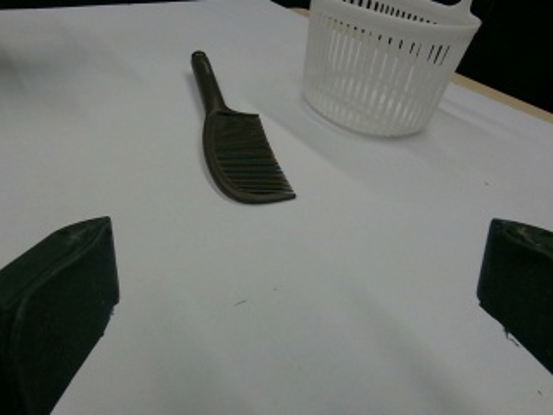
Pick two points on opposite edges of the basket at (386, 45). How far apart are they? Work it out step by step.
Real size ≈ 12.3 cm
Opposite edges: (305, 68), (455, 68)
Size in the image = 455 − 305 = 150 px
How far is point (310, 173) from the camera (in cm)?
27.4
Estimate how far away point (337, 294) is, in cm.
19.3
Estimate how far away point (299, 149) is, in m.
0.298
